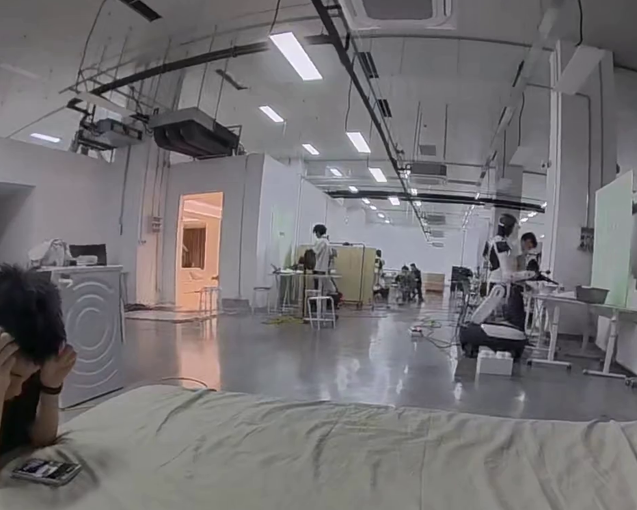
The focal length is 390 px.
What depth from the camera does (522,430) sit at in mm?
755

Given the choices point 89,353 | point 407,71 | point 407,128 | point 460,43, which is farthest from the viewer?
point 407,128

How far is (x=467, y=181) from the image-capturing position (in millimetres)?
7560

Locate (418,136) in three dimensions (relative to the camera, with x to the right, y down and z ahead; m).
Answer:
(1.999, -2.613, 8.070)

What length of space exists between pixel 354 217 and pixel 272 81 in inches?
124.26

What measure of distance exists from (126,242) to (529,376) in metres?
7.180

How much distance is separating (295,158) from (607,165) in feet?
19.660

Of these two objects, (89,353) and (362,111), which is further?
(362,111)

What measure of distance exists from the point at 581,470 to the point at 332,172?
8078 millimetres

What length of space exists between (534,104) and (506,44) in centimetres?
131.7

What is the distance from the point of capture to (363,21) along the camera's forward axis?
3468 mm

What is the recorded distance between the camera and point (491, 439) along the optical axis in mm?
718

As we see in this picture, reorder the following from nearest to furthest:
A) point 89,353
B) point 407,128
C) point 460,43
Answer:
point 89,353
point 460,43
point 407,128

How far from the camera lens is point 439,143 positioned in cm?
801.9

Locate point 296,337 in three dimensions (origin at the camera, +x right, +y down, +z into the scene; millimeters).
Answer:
(-299, 1041, 4969)

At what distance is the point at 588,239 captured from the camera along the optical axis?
4.972 m

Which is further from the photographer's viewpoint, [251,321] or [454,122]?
[454,122]

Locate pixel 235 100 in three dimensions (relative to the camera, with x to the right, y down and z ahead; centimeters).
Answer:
(-175.5, -314.8, 761.8)

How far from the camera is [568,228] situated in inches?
202.19

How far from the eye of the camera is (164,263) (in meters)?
7.618

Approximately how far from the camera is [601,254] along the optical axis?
3602 mm

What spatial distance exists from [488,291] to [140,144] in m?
6.935

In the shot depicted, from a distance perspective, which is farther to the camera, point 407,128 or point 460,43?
point 407,128
